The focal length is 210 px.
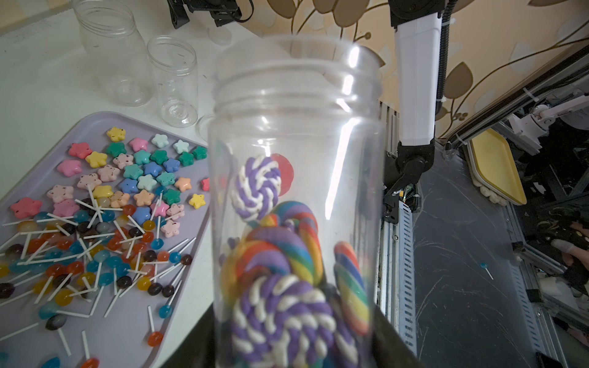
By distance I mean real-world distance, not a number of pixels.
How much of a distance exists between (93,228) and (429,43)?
19.68 inches

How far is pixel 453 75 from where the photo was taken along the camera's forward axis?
0.57m

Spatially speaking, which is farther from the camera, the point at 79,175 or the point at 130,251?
the point at 79,175

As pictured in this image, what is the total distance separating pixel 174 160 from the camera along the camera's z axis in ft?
1.08

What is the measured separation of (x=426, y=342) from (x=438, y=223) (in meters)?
0.26

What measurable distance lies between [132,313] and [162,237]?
8.6cm

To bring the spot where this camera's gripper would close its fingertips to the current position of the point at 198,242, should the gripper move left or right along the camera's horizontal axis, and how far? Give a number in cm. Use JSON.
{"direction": "left", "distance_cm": 14.2}

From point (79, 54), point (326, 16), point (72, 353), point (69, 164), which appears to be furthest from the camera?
point (326, 16)

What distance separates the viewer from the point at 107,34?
0.27 metres

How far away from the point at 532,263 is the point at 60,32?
1.23 m

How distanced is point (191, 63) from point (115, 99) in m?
0.16

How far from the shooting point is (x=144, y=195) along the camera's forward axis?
294 mm

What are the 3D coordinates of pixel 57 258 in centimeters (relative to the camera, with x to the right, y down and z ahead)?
(-27.2, 8.1, 23.6)

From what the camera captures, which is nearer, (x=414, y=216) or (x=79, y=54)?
(x=79, y=54)

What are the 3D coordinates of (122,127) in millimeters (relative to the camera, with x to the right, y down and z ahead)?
(-280, -85, 335)

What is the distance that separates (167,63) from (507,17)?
0.70 metres

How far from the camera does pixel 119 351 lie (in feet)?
0.75

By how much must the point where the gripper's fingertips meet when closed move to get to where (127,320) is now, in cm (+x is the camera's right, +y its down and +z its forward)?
(-19.6, 10.0, 14.6)

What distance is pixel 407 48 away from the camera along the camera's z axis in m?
0.30

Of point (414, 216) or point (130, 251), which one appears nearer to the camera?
point (130, 251)

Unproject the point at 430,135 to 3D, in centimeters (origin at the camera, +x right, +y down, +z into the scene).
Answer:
(24.4, -7.9, 36.7)

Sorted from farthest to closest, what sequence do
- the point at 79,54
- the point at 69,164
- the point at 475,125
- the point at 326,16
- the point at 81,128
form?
the point at 475,125 → the point at 326,16 → the point at 79,54 → the point at 81,128 → the point at 69,164

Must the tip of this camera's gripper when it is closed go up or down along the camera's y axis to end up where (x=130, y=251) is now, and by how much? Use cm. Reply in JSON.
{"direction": "down", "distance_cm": 3.0}

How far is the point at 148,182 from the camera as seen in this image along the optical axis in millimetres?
303

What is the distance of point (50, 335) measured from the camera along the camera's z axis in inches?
8.49

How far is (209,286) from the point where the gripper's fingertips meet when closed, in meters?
0.24

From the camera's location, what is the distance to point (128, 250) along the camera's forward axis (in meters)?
0.26
